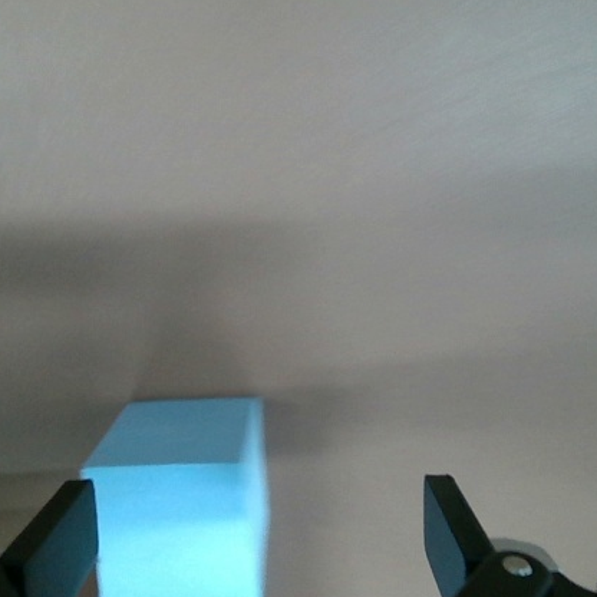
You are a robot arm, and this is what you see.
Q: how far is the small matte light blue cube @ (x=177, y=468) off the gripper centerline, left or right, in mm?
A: left by 31mm
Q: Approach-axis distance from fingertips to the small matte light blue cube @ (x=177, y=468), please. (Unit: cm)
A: 3.1cm
